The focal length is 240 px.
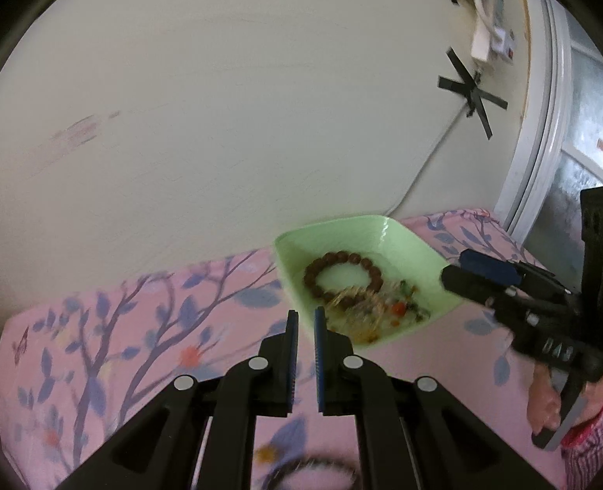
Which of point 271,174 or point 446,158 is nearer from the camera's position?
point 271,174

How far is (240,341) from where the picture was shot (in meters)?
0.221

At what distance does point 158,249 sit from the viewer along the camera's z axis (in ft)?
0.852

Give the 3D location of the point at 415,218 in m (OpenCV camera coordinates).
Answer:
(0.191, -0.046, 0.372)

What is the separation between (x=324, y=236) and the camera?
304 mm

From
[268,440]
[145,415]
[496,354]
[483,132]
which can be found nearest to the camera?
[145,415]

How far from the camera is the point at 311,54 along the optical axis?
0.182 metres

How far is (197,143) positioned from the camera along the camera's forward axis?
0.205 m

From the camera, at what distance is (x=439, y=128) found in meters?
0.277

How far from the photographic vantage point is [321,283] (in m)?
0.280

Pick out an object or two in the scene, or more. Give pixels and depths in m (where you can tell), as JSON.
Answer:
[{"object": "blurred dark bracelet", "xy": [315, 471]}, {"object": "cloth", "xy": [128, 343], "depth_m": 0.203}, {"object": "brown bead bracelet", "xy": [343, 258]}, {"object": "red-bead pendant", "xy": [399, 309], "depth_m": 0.233}, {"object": "white cable", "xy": [436, 146]}, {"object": "pale green tray", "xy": [343, 225], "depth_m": 0.309}]

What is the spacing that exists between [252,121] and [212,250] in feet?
0.538

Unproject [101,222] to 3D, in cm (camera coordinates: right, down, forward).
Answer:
(-23.2, -3.0, 20.6)

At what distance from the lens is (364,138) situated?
259mm

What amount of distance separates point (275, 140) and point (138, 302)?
0.843ft

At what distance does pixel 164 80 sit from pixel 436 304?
0.362m

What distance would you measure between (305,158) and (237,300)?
0.178 m
